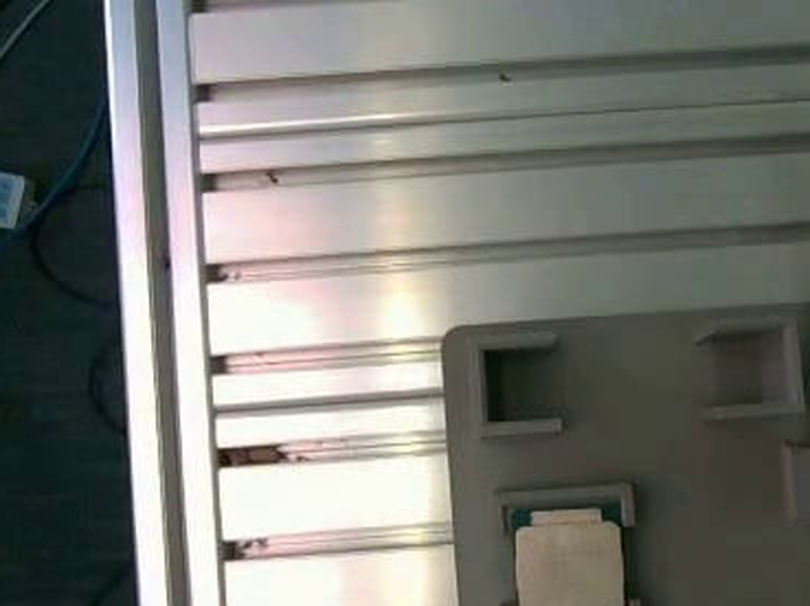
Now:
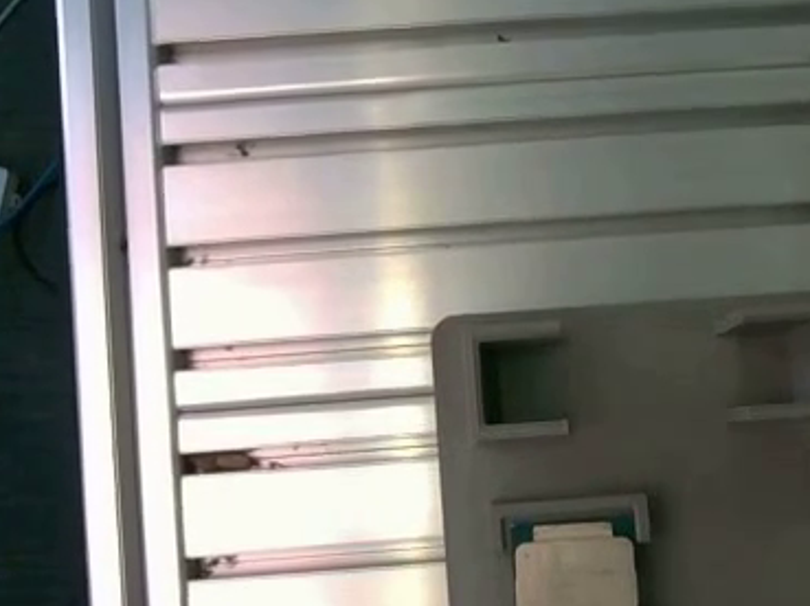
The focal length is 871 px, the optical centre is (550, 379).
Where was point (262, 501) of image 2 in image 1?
[290, 491]
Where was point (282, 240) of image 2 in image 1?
[307, 258]
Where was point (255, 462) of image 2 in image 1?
[283, 455]
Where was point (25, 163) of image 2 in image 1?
[42, 171]
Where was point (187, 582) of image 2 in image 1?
[224, 563]
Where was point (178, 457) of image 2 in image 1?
[216, 451]
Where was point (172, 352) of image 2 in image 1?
[210, 358]
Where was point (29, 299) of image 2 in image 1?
[46, 303]
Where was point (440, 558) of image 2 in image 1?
[448, 541]
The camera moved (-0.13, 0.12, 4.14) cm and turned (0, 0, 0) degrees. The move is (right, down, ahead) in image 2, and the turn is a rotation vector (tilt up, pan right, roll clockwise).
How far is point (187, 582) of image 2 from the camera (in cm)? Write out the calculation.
Match in image 1: (224, 563)
Lens distortion: small
Corrected for the turn = (224, 563) rotated by (0, 0, 0) degrees = (224, 563)
Shift in x = 224 - 187 = 37 px
Pixels from centre = 224 - 550 = -326 px
Depth = (focal length · move right - pixels from centre · move ahead) / shift = (871 · (-0.13) - (-326) · 4.14) / 37 = (-113.23 - (-1349.64)) / 37 = 1236.41 / 37 = 33.4 cm
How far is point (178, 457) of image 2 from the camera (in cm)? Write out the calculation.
Match in image 1: (216, 451)
Lens distortion: small
Corrected for the turn = (216, 451) rotated by (0, 0, 0) degrees = (216, 451)
Shift in x = 216 - 178 = 38 px
Pixels from centre = 216 - 550 = -334 px
Depth = (focal length · move right - pixels from centre · move ahead) / shift = (871 · (-0.13) - (-334) · 4.14) / 38 = (-113.23 - (-1382.76)) / 38 = 1269.53 / 38 = 33.4 cm
